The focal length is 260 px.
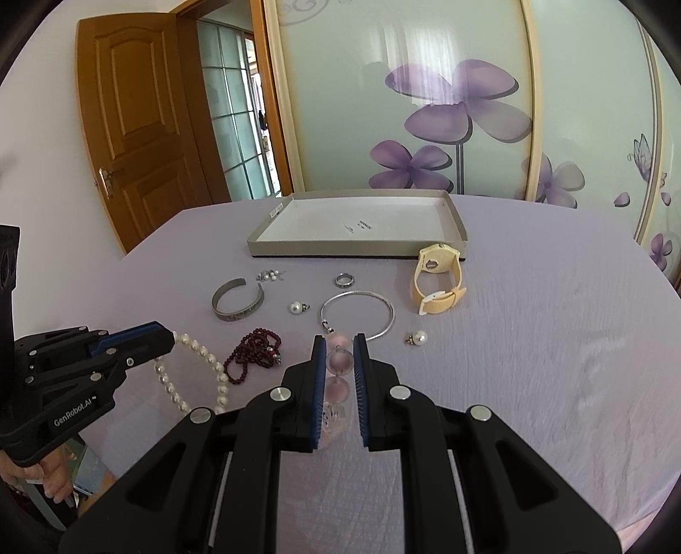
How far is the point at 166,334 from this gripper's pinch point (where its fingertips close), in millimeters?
117

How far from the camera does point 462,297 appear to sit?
0.256m

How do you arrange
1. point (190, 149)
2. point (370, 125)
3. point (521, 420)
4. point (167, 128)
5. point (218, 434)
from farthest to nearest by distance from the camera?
1. point (190, 149)
2. point (167, 128)
3. point (370, 125)
4. point (521, 420)
5. point (218, 434)

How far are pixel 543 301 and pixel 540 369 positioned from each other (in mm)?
96

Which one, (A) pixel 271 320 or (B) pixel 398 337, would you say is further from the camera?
(A) pixel 271 320

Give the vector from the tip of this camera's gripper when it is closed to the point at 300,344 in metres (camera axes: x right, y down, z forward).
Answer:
(-0.038, 0.025, 0.105)

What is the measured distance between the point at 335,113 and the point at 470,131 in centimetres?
42.9

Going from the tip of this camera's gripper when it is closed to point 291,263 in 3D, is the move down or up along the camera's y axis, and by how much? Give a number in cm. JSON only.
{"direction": "up", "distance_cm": 5.4}

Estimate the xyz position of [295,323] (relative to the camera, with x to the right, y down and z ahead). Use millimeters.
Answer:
(-44, 46, 257)

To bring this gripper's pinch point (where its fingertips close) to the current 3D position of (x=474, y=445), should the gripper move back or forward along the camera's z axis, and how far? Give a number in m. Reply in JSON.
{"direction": "back", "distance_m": 0.074}

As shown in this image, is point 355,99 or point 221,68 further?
point 221,68

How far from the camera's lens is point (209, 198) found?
1689mm

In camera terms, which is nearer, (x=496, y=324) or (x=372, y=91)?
(x=496, y=324)

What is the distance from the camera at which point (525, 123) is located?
574mm

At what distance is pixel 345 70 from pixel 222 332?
0.787 meters

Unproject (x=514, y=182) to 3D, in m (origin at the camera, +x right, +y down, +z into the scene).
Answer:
(0.594, -0.322, 0.706)

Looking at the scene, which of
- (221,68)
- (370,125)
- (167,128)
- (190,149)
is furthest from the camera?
(221,68)

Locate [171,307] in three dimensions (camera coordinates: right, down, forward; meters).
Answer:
(-0.227, 0.040, 0.299)

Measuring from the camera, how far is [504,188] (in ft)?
2.403

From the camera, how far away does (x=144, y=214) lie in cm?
115.5

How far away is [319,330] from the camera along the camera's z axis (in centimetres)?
24.7

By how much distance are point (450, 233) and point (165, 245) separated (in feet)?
1.780

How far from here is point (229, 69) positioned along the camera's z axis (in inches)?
68.80

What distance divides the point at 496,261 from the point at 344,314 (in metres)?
0.209

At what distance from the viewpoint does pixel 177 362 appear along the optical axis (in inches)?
8.86

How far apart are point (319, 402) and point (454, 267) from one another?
0.241 m

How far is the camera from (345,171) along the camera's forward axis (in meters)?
0.832
